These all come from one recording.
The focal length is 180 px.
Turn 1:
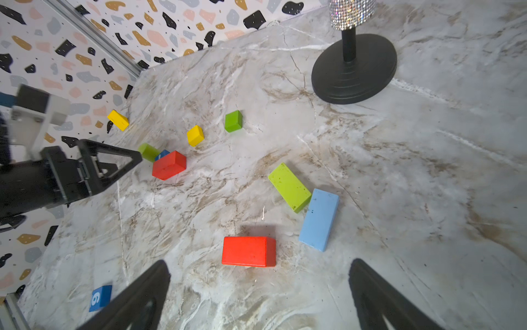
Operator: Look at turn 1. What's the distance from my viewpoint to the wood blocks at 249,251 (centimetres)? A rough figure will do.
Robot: 21 cm
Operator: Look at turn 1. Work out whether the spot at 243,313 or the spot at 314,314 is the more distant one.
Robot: the spot at 243,313
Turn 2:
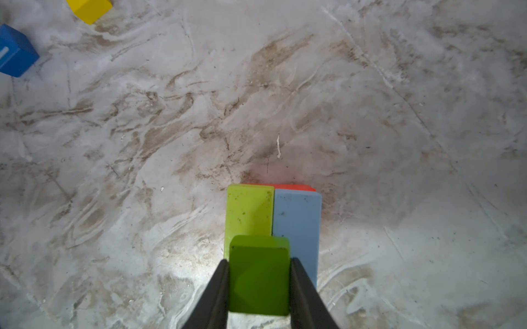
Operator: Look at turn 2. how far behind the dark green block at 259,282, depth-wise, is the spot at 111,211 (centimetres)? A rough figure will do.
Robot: 9 cm
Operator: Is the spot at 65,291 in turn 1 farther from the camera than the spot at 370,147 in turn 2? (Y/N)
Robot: Y
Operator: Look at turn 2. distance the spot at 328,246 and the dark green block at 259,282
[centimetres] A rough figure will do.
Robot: 9 cm
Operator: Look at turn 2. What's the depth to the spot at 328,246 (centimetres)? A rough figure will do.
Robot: 15 cm
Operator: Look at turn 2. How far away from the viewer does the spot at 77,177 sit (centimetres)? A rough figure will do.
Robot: 18 cm
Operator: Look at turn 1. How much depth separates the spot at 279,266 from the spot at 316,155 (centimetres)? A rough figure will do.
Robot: 3 cm
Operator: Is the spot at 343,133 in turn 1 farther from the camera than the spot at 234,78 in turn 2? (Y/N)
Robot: Y
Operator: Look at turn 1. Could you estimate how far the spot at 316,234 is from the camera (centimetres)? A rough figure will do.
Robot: 20 cm
